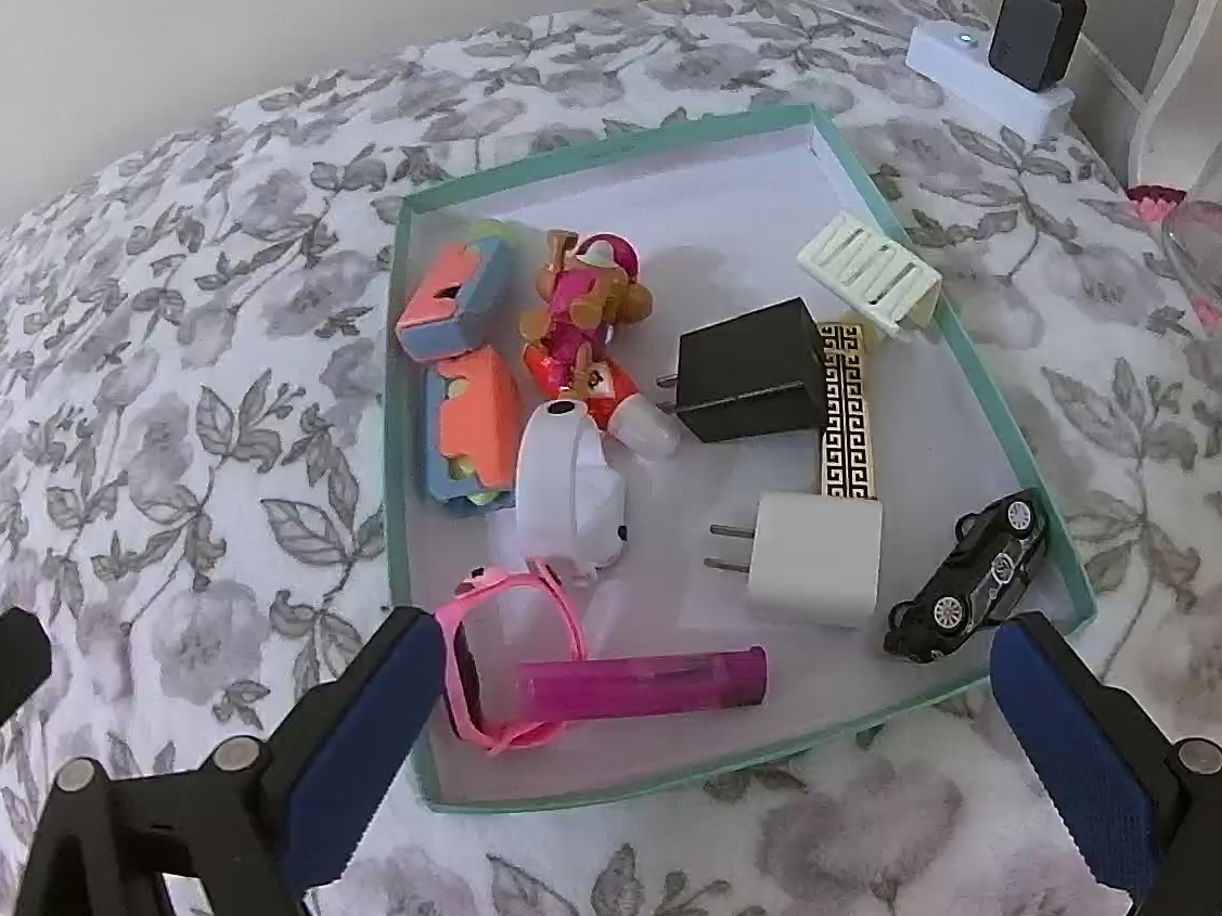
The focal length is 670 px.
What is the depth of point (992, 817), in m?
0.18
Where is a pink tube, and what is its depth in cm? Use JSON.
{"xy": [647, 682], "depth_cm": 19.3}
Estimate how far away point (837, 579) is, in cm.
20.3
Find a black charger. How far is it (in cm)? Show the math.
Position in the image: (756, 371)
Edge pixels: (742, 314), (755, 436)
Apparent span = sqrt((755 - 742)^2 + (436 - 314)^2) = 123 px
Physical span: about 4.5 cm
Distance from the camera = focal length * physical span / apparent span = 670 * 4.5 / 123 = 24.5 cm
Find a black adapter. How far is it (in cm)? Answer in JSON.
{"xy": [1027, 46], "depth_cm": 32.4}
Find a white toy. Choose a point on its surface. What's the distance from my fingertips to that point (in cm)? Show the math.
Where the fingertips would meet: at (717, 602), depth: about 12.9 cm
White toy: at (571, 490), depth: about 20.3 cm
Forward = object depth - fingertip depth = 20.3 - 12.9 = 7.4 cm
Right of the fingertips: about -4.5 cm
Down from the fingertips: about -1.4 cm
Total distance = sqrt(forward^2 + right^2 + down^2) = sqrt(7.4^2 + (-4.5)^2 + (-1.4)^2) = 8.8 cm
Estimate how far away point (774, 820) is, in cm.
18.9
